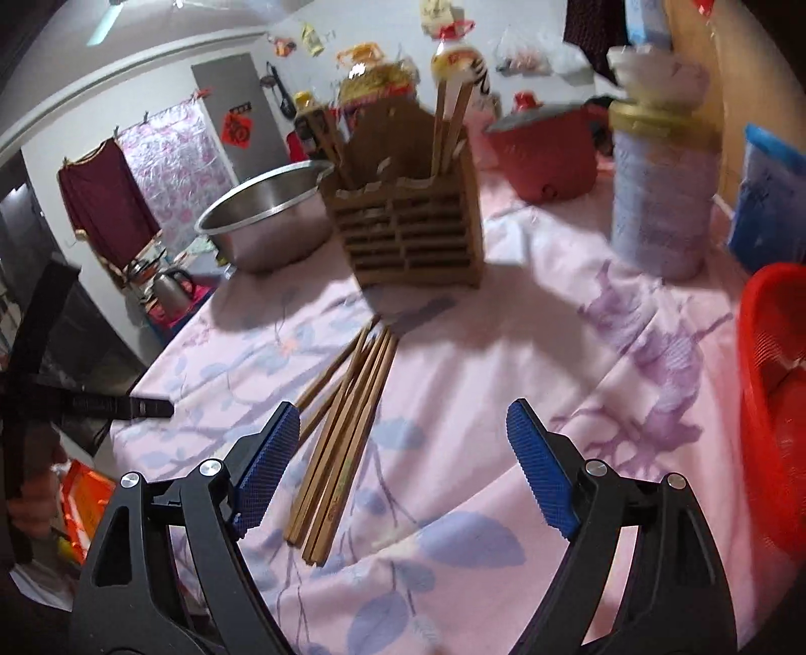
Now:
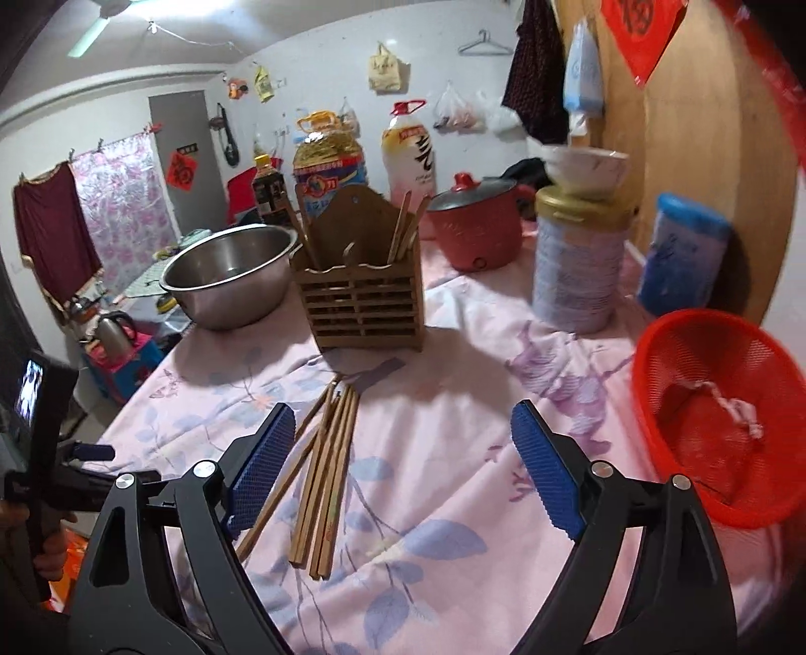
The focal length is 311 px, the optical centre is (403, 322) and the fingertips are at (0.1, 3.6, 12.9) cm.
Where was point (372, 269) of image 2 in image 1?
[412, 188]
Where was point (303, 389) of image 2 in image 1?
[336, 331]
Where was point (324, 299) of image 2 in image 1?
[361, 226]
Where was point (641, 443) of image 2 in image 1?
[735, 431]
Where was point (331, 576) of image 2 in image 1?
[326, 563]
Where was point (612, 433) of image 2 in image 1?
[704, 414]
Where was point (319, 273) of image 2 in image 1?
[352, 194]
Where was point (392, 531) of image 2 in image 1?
[409, 519]
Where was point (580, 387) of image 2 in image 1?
[668, 347]
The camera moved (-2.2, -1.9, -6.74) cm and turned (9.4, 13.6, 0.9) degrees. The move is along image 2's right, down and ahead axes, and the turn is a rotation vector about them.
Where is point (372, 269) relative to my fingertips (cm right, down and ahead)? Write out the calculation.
Same point in image 1: (412, 188)
Lens distortion: small
With the camera's turn undone = (412, 188) rotated by (-9.4, -13.6, -0.9) degrees = (337, 243)
Disparity in x = 337 − 372 = -35 px
Pixels from centre = 337 − 403 = -66 px
Depth = (focal length × move right − pixels from centre × move ahead) / disparity = (311 × (-2.2) − (-66) × (-6.74)) / (-35) = (-684.2 − 444.84) / (-35) = -1129.04 / (-35) = 32.3 cm
Right of the camera = (x − centre x) × depth / focal length = (372 − 403) × 32.3 / 311 = -3.2 cm
Down from the camera = (y − centre y) × depth / focal length = (269 − 322) × 32.3 / 311 = -5.5 cm
Offset = (right, down, depth) − fingertips = (-3.2, -5.5, 32.3) − (0.1, 3.6, 12.9) = (-3.3, -9.1, 19.4) cm
Would the fingertips close on that exact spot? no
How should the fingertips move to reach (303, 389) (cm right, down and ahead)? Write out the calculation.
Same point in image 1: (336, 331)
Lens distortion: too large to triangulate
Depth ≈ 35.4 cm
Right of the camera ≈ -12.0 cm
Down from the camera ≈ 8.1 cm
Offset = (right, down, depth) − fingertips = (-12.0, 8.1, 35.4) − (0.1, 3.6, 12.9) = (-12.1, 4.5, 22.5) cm
Would the fingertips close on that exact spot? no
